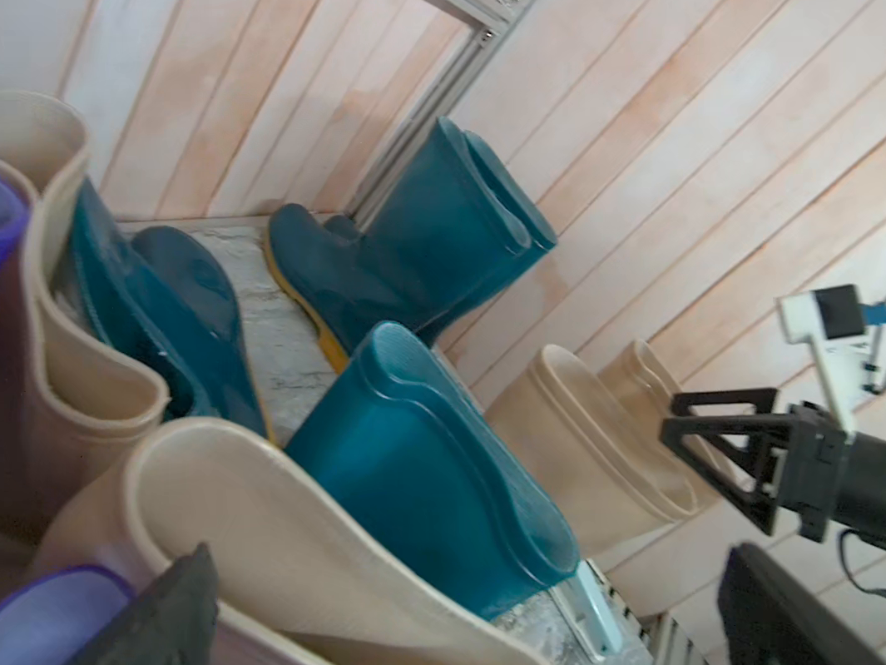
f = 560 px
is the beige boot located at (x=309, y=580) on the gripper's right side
No

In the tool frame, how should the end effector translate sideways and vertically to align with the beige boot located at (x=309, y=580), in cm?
Left 5.0 cm; down 7.6 cm

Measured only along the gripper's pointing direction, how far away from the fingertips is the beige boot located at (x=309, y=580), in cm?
5.0 cm

